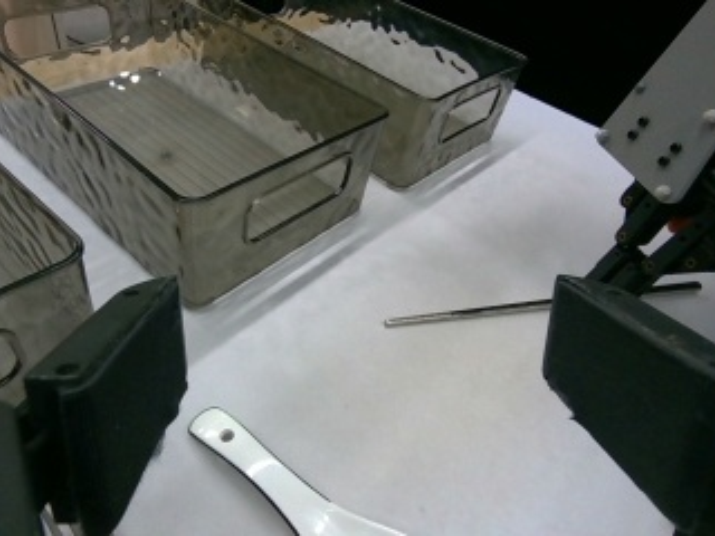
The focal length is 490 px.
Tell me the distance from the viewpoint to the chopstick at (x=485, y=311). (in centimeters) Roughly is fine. about 30 centimeters
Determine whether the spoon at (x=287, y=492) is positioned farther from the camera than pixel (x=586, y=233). nope
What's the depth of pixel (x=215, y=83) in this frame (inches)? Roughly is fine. about 15 inches
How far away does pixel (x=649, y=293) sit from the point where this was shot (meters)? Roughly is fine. about 0.35 meters
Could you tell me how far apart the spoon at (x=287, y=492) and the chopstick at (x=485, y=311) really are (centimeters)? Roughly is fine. about 16 centimeters
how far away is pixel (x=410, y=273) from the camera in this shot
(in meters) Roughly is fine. about 0.31 meters
